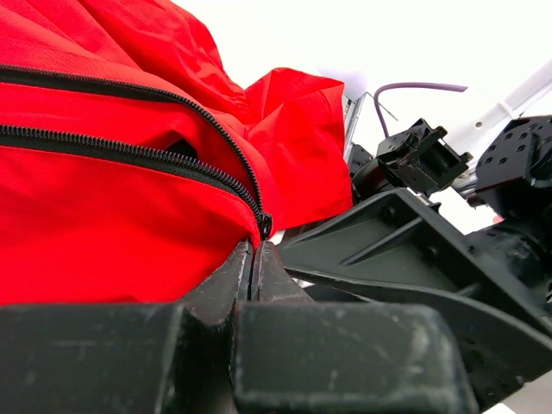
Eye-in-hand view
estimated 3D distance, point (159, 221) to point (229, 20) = 51.9 cm
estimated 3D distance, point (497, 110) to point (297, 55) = 38.4 cm
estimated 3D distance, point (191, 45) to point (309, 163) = 18.5 cm
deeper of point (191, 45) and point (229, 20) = Point (229, 20)
